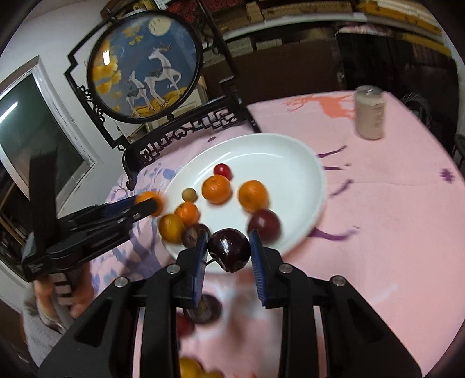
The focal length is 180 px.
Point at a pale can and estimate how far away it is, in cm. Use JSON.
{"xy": [370, 113], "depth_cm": 21.4}
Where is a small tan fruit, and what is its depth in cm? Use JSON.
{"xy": [189, 194], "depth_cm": 29.0}
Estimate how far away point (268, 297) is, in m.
0.063
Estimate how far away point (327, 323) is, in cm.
5.0
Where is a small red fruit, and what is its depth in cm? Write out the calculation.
Pixel: (222, 171)
Opposite edges: (214, 167), (232, 174)
Size in pixels = √((232 − 214)² + (174 − 167)²) = 19 px
Actual size ≈ 3.3 cm
Distance from the camera = focal length × actual size / size in pixels = 180 × 3.3 / 19 = 31.3 cm
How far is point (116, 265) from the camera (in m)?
0.274
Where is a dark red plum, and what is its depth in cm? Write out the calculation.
Pixel: (229, 248)
Opposite edges: (215, 232), (245, 265)
Size in pixels = √((245 − 215)² + (265 − 232)²) = 45 px
Actual size ≈ 3.1 cm
Distance from the camera = focal length × actual size / size in pixels = 180 × 3.1 / 45 = 12.4 cm
